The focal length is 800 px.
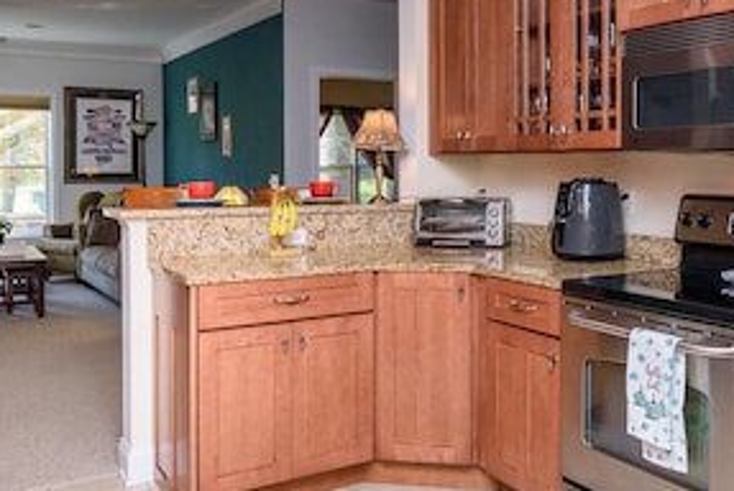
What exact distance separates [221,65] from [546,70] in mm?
5200

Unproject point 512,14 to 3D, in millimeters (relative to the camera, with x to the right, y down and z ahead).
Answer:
(613, -971, 3252)

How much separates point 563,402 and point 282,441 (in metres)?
1.08

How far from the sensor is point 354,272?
3.11 metres

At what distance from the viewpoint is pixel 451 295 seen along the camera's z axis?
309 cm

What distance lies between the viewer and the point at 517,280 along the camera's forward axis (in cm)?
279

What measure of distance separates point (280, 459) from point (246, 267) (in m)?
0.71

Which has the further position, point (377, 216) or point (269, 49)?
point (269, 49)

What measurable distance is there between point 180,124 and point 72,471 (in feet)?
19.5

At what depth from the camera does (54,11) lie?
24.3ft

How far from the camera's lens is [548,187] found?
3.63m

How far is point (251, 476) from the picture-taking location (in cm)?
305

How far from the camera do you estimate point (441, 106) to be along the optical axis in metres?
3.79

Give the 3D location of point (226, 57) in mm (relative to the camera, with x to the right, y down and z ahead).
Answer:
(-1253, -1751, 7630)

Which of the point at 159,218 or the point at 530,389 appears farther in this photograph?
the point at 159,218

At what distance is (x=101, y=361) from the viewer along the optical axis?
18.2ft

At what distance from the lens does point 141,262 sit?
341cm

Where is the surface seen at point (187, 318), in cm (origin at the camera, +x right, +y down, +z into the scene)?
(-59, 24, 293)

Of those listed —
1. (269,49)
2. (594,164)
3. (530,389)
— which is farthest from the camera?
(269,49)

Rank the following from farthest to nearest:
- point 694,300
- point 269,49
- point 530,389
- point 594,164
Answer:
point 269,49, point 594,164, point 530,389, point 694,300

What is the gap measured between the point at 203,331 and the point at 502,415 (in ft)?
3.59

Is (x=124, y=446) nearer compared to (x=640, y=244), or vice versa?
(x=640, y=244)

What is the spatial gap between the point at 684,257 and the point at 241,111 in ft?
16.8
